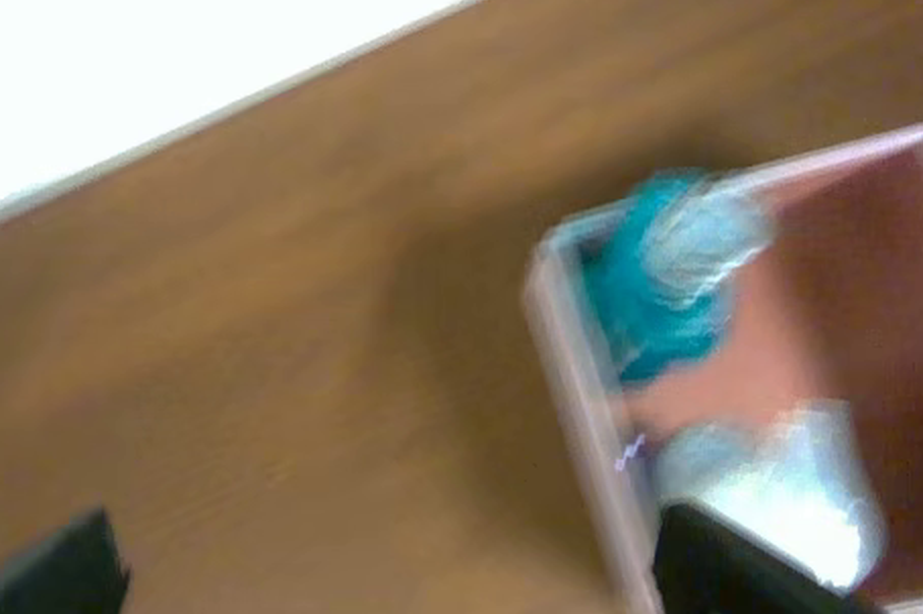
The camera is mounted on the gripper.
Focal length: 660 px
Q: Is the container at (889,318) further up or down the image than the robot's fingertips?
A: up
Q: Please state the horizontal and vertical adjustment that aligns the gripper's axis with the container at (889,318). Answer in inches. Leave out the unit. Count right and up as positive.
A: 11.0, -3.8
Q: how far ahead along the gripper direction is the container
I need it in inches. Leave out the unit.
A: 10.3
